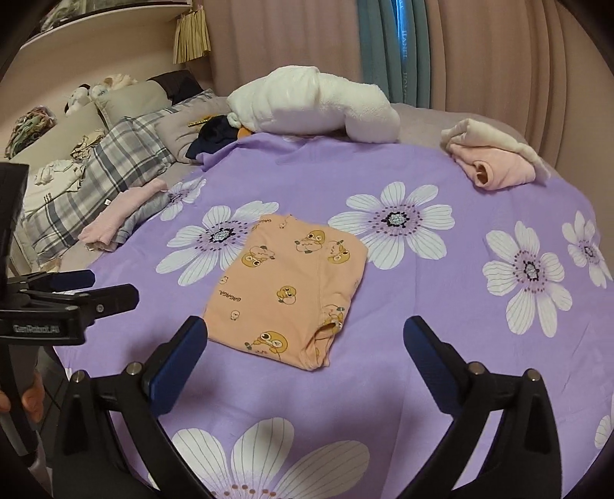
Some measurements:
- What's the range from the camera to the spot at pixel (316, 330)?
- It's 0.247 meters away.
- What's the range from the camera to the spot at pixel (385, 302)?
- It's 0.294 meters away.
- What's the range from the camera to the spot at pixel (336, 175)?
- It's 0.540 meters away.
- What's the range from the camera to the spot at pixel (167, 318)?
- It's 0.299 meters away.
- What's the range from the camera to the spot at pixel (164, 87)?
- It's 0.926 meters away.
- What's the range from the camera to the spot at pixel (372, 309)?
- It's 0.285 meters away.
